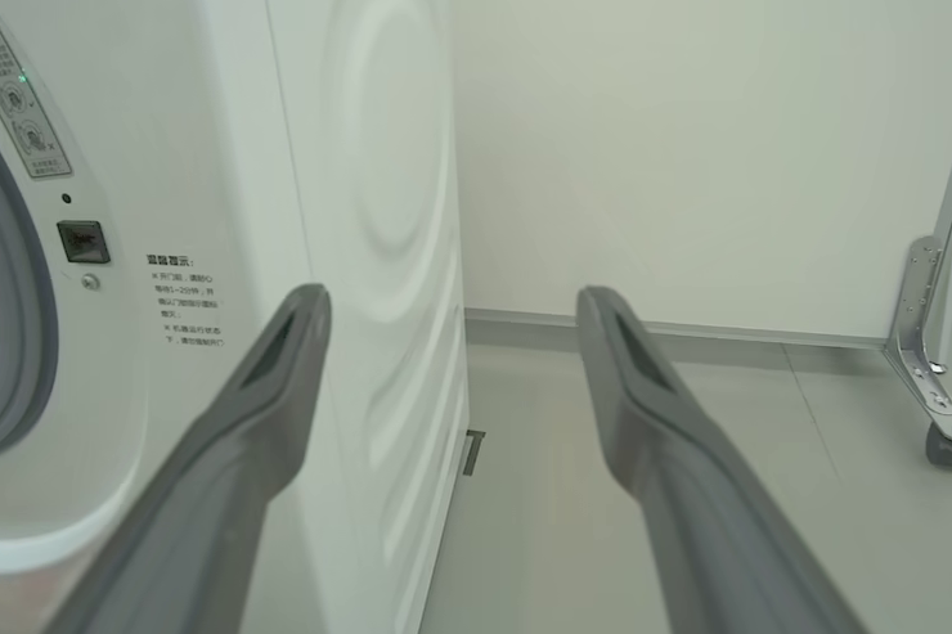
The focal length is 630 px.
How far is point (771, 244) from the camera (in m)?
0.854
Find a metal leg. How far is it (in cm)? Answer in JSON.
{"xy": [951, 435], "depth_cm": 73.1}
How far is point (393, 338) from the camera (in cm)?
48.6
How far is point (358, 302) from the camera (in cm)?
39.8
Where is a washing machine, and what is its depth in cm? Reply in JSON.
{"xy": [31, 75], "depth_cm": 27.2}
